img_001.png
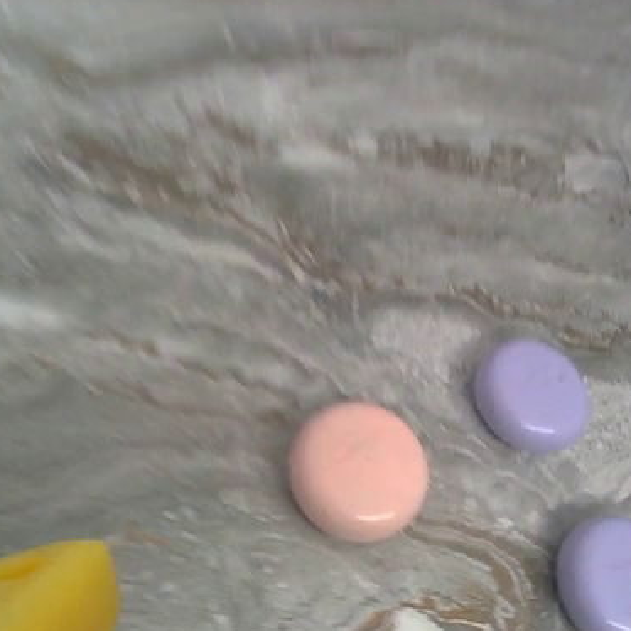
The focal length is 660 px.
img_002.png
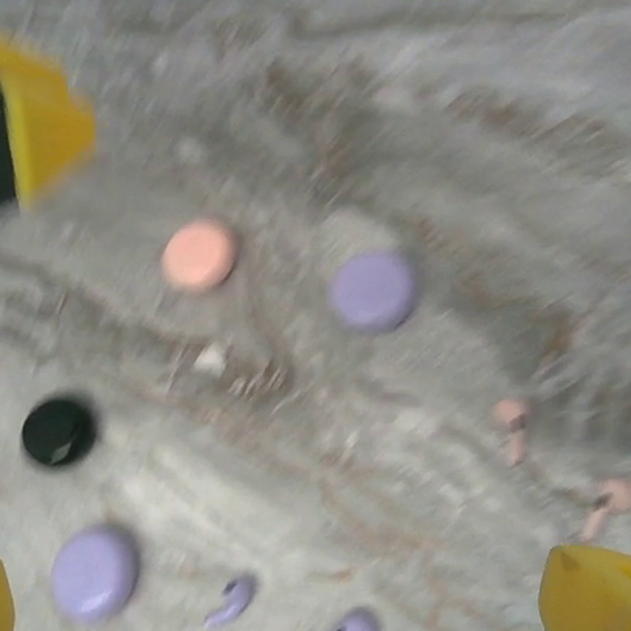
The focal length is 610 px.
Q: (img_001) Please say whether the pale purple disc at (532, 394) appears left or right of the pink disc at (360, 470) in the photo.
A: right
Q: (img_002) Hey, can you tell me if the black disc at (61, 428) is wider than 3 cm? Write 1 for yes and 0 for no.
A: 1
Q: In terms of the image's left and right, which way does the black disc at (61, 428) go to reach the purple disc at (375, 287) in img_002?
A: right
